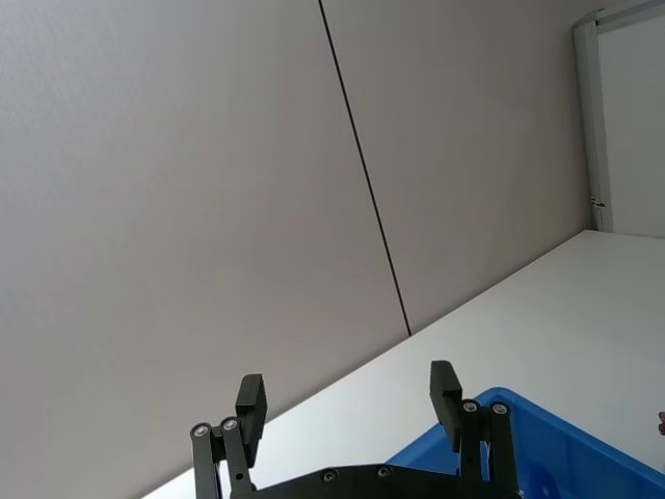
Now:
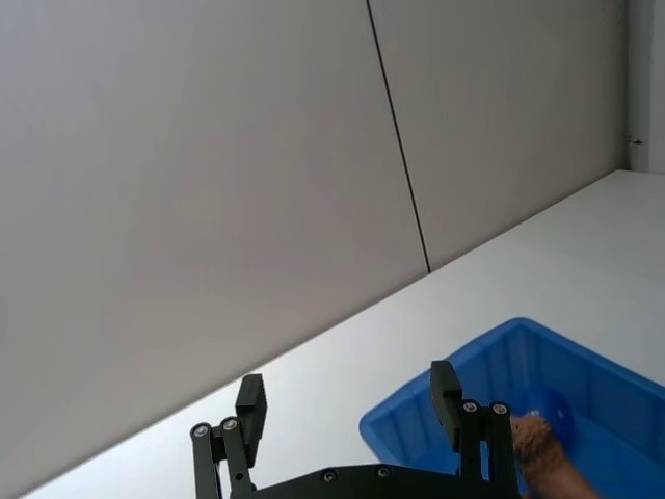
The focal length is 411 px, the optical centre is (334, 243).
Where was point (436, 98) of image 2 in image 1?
[410, 167]
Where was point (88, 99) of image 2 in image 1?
[71, 175]
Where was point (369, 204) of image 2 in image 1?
[347, 269]
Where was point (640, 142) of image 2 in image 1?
[603, 205]
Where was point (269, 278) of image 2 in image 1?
[248, 346]
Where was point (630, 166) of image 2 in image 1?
[597, 227]
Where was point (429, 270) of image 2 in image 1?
[410, 333]
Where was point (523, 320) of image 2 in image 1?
[502, 390]
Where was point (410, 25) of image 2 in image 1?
[383, 102]
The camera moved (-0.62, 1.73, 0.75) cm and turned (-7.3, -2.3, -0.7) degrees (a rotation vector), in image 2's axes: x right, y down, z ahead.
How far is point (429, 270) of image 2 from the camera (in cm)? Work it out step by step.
Match in image 1: (410, 333)
Lens distortion: small
Corrected for the turn = (410, 333) rotated by (7.3, 2.3, 0.7) degrees = (425, 281)
Parallax in y = 281 - 270 = 11 px
Pixels from centre = 281 - 243 = 38 px
Depth = (focal length * move down - pixels from centre * move ahead) / parallax = (411 * 1.73 - 38 * 0.75) / 11 = (711.03 - 28.5) / 11 = 682.53 / 11 = 62.0 cm
